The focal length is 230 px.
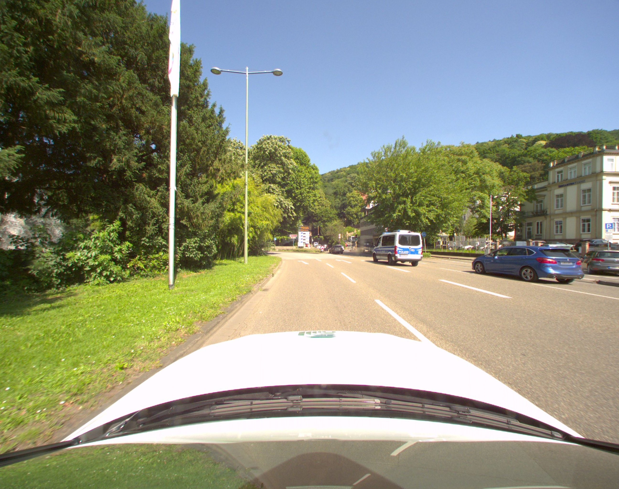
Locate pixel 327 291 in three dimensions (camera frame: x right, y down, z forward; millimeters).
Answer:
(433, 1521, 7389)

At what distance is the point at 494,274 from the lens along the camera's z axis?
12.3 m

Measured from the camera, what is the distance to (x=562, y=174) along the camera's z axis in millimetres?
37229

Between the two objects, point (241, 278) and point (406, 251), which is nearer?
point (241, 278)

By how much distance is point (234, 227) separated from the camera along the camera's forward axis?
1651 cm

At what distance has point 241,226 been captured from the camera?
1795cm

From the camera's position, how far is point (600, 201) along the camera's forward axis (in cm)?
3225

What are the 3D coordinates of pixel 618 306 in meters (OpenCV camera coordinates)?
(7.40, 1.53, 5.61)

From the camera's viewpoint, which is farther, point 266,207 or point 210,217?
point 266,207

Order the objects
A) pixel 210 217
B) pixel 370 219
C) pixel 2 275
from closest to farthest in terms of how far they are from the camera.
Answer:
1. pixel 2 275
2. pixel 210 217
3. pixel 370 219

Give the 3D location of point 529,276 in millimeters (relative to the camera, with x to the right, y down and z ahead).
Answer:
(9133, 1394, 9811)

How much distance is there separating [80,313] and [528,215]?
203 feet

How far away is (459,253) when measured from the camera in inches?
1223

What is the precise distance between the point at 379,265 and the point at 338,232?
155ft

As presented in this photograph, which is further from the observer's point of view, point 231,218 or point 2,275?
point 231,218

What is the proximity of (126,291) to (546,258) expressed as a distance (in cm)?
1483

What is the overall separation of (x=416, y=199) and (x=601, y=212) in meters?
29.5

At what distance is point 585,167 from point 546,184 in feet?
25.3

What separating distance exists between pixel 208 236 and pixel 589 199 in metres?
51.4

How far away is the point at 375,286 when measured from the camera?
8163 millimetres

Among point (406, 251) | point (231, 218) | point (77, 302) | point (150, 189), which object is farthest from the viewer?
point (231, 218)

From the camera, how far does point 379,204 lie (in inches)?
1209

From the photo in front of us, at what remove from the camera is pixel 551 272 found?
29.6 feet
